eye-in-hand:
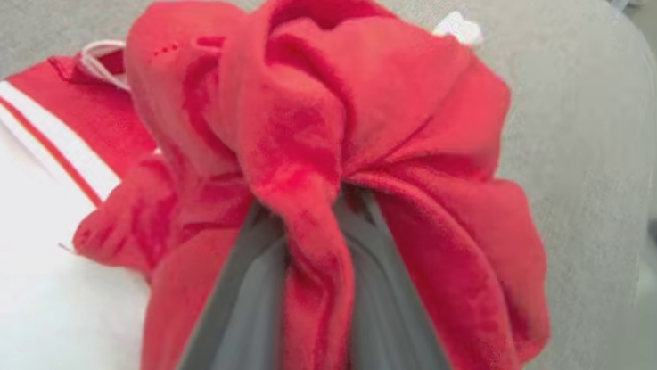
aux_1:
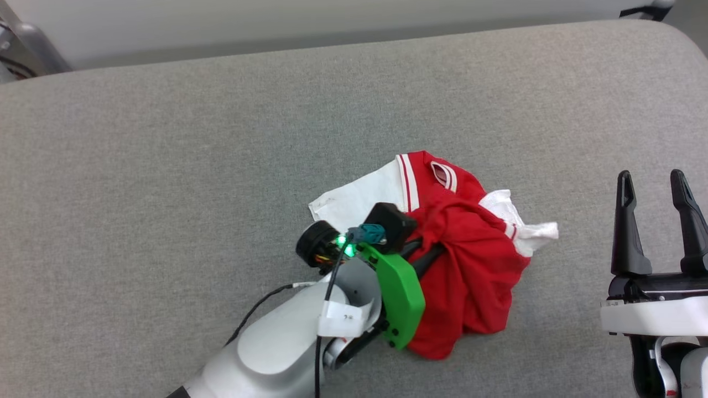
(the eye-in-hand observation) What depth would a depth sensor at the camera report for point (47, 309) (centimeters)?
14.2

